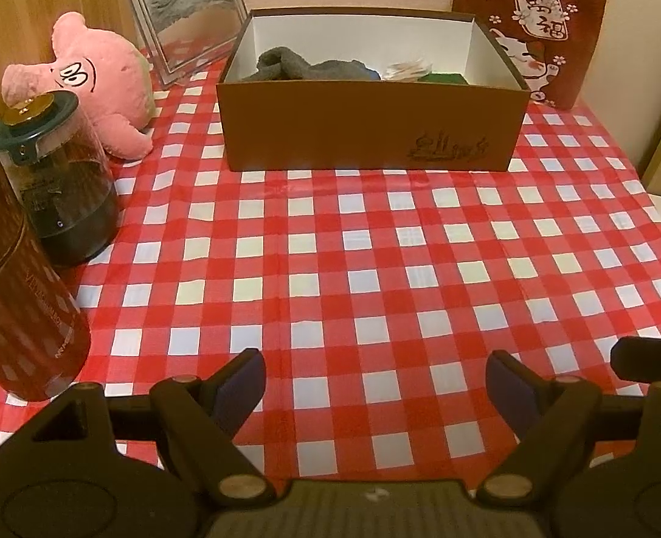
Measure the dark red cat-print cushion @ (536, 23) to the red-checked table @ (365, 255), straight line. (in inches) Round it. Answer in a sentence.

In the real scene, the dark red cat-print cushion @ (536, 23) and the red-checked table @ (365, 255) are separated by 18 in, point to point.

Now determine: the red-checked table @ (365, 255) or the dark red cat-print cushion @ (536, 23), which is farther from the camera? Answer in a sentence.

Measured from the camera, the farther of the red-checked table @ (365, 255) and the dark red cat-print cushion @ (536, 23) is the dark red cat-print cushion.

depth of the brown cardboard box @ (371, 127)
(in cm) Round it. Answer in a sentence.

Looking through the camera, the brown cardboard box @ (371, 127) is about 48 cm away.

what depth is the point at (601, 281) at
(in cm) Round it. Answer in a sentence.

The estimated depth of the point at (601, 281) from the camera is 41 cm.

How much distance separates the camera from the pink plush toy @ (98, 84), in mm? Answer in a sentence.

The camera is separated from the pink plush toy @ (98, 84) by 463 mm.

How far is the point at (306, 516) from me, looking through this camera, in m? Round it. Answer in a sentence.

The point at (306, 516) lies at roughly 0.06 m from the camera.

